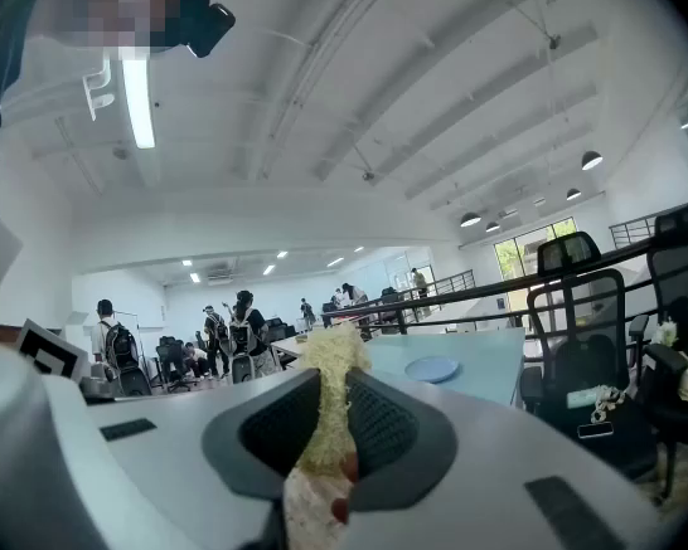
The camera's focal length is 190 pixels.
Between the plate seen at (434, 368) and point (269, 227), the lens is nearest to the plate seen at (434, 368).
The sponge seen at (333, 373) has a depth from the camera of 0.08 m.
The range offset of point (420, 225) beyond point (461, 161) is 1.69 m.
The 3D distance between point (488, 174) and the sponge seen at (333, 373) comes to 6.49 m.
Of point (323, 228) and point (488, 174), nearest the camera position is point (323, 228).
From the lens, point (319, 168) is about 3.31 m away.
